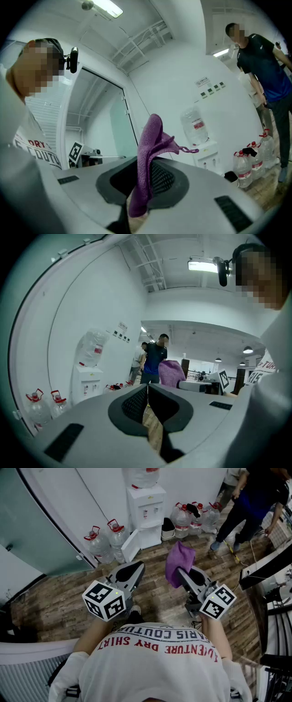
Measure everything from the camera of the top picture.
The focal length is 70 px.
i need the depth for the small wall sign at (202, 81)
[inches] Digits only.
35.0

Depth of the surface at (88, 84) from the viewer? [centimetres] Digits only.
192.7

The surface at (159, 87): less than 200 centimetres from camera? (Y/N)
Y.

